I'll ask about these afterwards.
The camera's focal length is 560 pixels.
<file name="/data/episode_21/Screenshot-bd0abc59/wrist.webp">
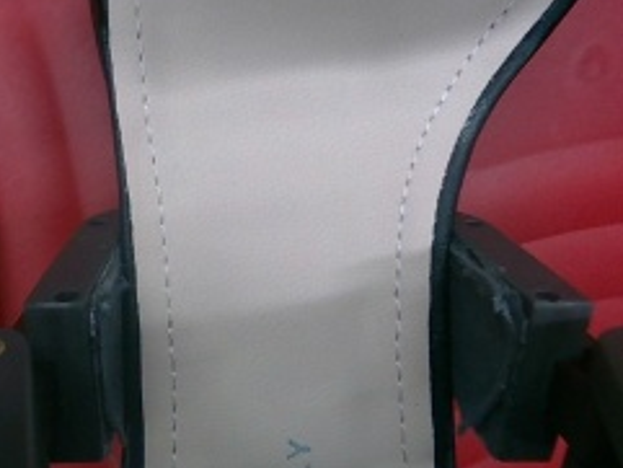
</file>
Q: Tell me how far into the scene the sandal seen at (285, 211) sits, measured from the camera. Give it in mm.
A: 82 millimetres
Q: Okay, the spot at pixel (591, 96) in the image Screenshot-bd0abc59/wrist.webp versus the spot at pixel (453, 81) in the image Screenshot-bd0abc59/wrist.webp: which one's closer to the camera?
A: the spot at pixel (453, 81) in the image Screenshot-bd0abc59/wrist.webp
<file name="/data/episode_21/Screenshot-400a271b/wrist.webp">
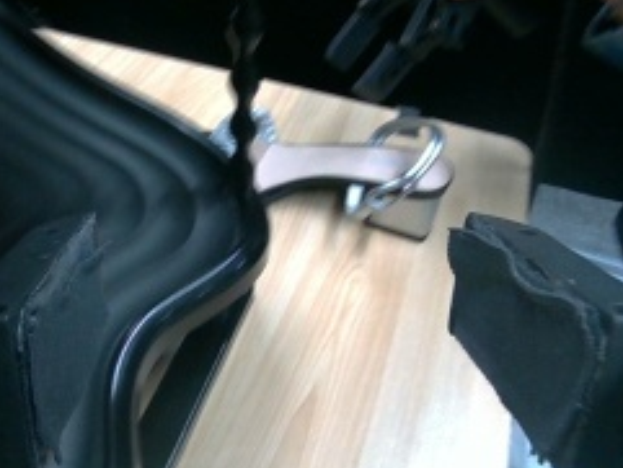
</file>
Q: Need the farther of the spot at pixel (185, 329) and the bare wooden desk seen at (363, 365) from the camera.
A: the bare wooden desk seen at (363, 365)
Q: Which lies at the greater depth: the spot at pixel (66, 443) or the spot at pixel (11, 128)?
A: the spot at pixel (11, 128)
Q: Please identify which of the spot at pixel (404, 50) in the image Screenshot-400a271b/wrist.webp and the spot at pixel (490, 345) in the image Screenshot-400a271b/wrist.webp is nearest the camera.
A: the spot at pixel (490, 345) in the image Screenshot-400a271b/wrist.webp
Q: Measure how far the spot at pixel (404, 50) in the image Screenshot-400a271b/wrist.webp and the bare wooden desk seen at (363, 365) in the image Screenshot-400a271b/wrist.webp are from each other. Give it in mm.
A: 216 millimetres
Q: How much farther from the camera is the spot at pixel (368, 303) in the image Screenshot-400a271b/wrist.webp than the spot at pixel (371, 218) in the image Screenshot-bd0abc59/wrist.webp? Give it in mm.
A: 332 millimetres
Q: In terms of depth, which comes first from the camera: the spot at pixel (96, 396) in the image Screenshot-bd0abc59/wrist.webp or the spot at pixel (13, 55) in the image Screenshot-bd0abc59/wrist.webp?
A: the spot at pixel (96, 396) in the image Screenshot-bd0abc59/wrist.webp
